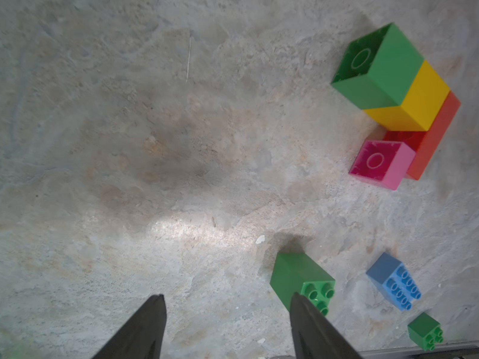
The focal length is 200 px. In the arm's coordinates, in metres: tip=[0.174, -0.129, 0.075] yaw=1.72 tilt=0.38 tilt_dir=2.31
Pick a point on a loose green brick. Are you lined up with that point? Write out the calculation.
Loose green brick: at (297, 277)
Going straight down, the gripper lands at: (202, 238)
Gap right in the image ≈ 0.067 m
Gap up in the image ≈ -0.029 m
Image right, in the arm's axes = (cos(yaw), sin(yaw)) = (cos(1.72), sin(1.72)) = (-0.149, 0.989)
Image up, in the arm's axes = (-sin(yaw), cos(yaw)) = (-0.989, -0.149)
Move = gap right · image right + gap up · image up = 0.067 · (-0.149, 0.989) + (-0.029) · (-0.989, -0.149) = (0.019, 0.071) m
New position = tip + move = (0.174, -0.129) + (0.019, 0.071) = (0.193, -0.058) m
Length of the move = √(0.019² + 0.071²) = 0.073 m
Lined up (within 0.02 m)? 0.073 ≥ 0.02, so no
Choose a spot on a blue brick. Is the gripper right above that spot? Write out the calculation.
Blue brick: at (394, 280)
Going straight down, the gripper lands at: (202, 238)
Gap right in the image ≈ 0.190 m
Gap up in the image ≈ -0.066 m
Image right, in the arm's axes = (cos(yaw), sin(yaw)) = (cos(1.72), sin(1.72)) = (-0.149, 0.989)
Image up, in the arm's axes = (-sin(yaw), cos(yaw)) = (-0.989, -0.149)
Move = gap right · image right + gap up · image up = 0.190 · (-0.149, 0.989) + (-0.066) · (-0.989, -0.149) = (0.037, 0.198) m
New position = tip + move = (0.174, -0.129) + (0.037, 0.198) = (0.211, 0.069) m
Length of the move = √(0.037² + 0.198²) = 0.201 m
Lined up (within 0.02 m)? 0.201 ≥ 0.02, so no
